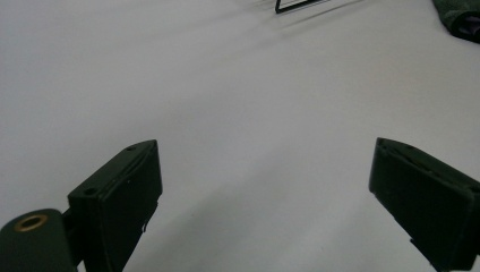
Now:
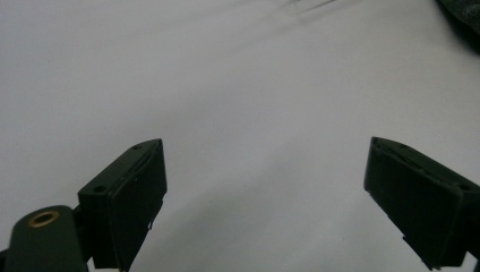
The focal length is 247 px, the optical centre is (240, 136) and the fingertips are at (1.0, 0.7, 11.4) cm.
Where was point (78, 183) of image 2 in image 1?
[67, 187]
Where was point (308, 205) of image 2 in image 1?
[301, 210]
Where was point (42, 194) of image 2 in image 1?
[27, 200]
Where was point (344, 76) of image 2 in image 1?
[329, 86]
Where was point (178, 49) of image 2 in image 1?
[165, 59]
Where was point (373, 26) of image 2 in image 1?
[356, 39]
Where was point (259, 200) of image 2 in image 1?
[250, 206]
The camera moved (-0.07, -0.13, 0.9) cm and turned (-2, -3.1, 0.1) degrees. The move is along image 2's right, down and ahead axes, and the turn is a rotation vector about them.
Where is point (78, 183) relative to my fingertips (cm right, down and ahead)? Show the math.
In image 1: (67, 187)
Lens distortion: small
Corrected for the turn = (67, 187) rotated by (2, 3.1, -0.1) degrees = (87, 177)
Parallax in x = 87 - 78 = 9 px, too small to triangulate
Depth by eye ~ 13.5 cm
Right of the camera = (x - centre x) * depth / focal length = (78 - 240) * 13.5 / 247 = -8.9 cm
Down from the camera = (y - centre y) * depth / focal length = (183 - 136) * 13.5 / 247 = 2.6 cm
From the fingertips = (right, down, depth) - fingertips = (-8.9, 2.6, 13.5) - (1.0, 0.7, 11.4) = (-9.9, 1.9, 2.1) cm
Between the fingers? no
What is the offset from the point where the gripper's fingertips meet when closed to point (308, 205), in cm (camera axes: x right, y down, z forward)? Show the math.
In image 1: (301, 210)
Lens distortion: small
Corrected for the turn = (301, 210) rotated by (2, 3.1, -0.1) degrees = (315, 202)
Parallax in x = 315 - 308 = 7 px, too small to triangulate
Depth by eye ~ 13.8 cm
Right of the camera = (x - centre x) * depth / focal length = (308 - 240) * 13.8 / 247 = 3.8 cm
Down from the camera = (y - centre y) * depth / focal length = (205 - 136) * 13.8 / 247 = 3.9 cm
From the fingertips = (right, down, depth) - fingertips = (3.8, 3.9, 13.8) - (1.0, 0.7, 11.4) = (2.8, 3.2, 2.4) cm
Between the fingers? no
